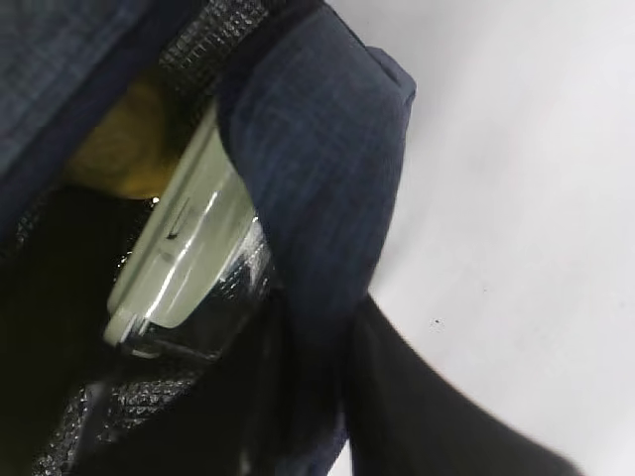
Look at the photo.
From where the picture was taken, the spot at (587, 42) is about 30.8 centimetres away.
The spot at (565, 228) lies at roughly 32.0 centimetres from the camera.
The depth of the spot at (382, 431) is 6.5 centimetres.
